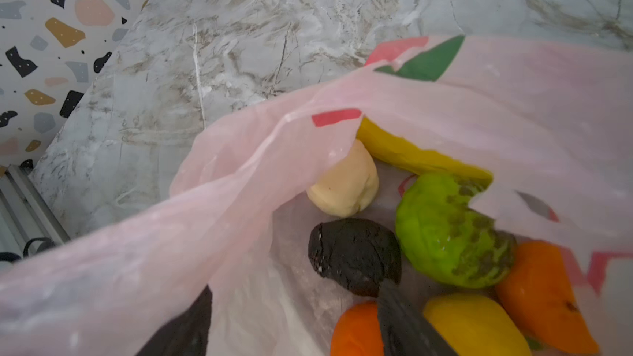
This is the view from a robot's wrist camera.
Distance from the fingertips to the green fruit at 453,246: 12.2 cm.
